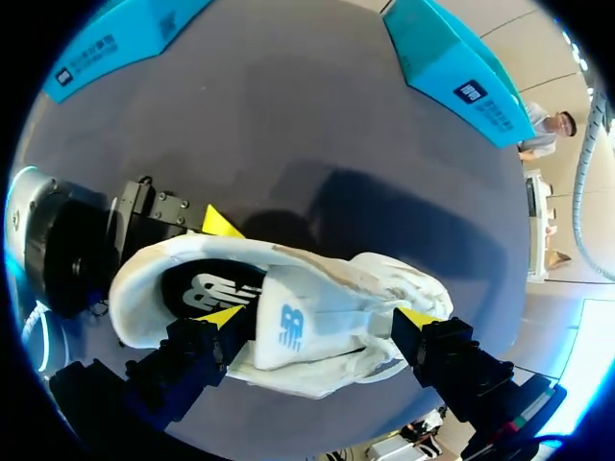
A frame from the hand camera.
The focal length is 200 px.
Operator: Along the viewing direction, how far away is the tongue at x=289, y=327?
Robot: about 10 cm
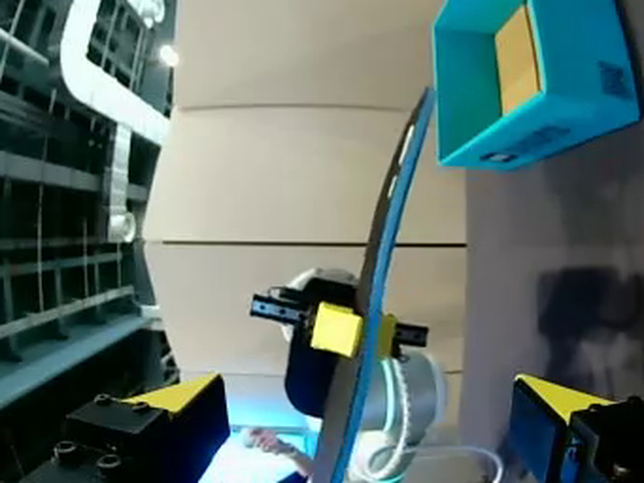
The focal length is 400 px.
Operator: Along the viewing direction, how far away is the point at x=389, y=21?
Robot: about 171 cm
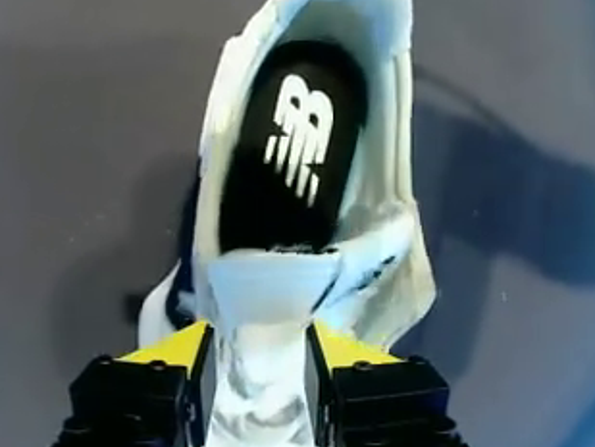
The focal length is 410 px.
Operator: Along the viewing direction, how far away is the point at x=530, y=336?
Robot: about 28 cm
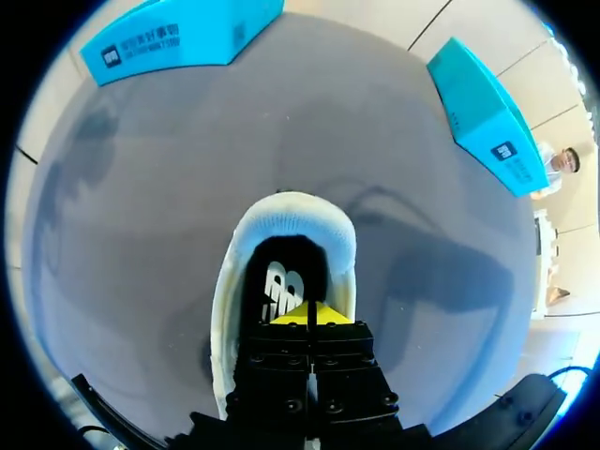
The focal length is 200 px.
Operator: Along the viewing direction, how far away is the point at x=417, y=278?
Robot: about 21 cm
